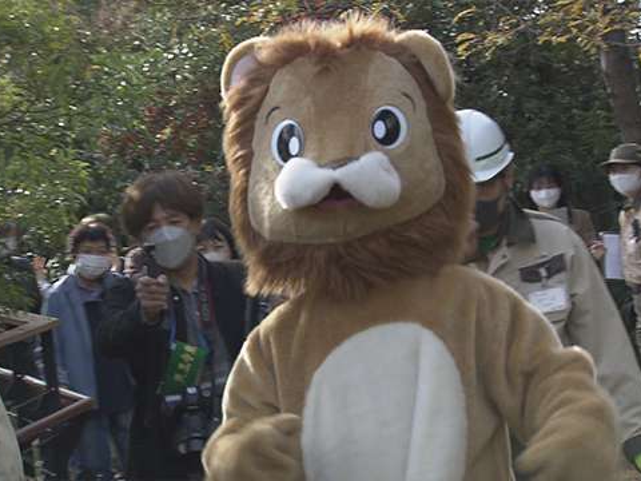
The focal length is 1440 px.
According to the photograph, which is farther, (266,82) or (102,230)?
(102,230)

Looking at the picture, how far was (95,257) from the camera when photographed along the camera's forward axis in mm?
7954

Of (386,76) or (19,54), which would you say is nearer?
(386,76)

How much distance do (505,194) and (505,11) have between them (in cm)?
439

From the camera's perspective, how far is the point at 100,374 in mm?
7460

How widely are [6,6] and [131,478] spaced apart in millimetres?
2199

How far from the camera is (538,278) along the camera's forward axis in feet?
16.4

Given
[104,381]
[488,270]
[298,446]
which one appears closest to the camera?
[298,446]

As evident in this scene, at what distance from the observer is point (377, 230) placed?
12.5 feet

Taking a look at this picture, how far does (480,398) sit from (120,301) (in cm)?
214

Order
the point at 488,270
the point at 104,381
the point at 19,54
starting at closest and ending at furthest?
1. the point at 488,270
2. the point at 19,54
3. the point at 104,381

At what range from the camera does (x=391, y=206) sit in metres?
3.77

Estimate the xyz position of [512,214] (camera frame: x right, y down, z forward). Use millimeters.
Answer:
(677, -92, 5086)

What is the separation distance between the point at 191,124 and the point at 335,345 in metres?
8.99

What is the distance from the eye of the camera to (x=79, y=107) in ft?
21.8

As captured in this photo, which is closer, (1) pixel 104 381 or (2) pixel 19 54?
(2) pixel 19 54

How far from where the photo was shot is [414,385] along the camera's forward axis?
374cm

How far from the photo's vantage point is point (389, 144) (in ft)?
12.6

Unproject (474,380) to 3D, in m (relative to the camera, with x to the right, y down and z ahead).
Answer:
(0.40, 0.37, 3.77)

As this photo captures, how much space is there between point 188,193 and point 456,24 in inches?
232

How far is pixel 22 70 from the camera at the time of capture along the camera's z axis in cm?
639

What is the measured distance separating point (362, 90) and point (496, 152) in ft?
4.15

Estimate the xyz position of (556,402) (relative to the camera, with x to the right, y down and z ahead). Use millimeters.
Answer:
(596, 410, 3634)
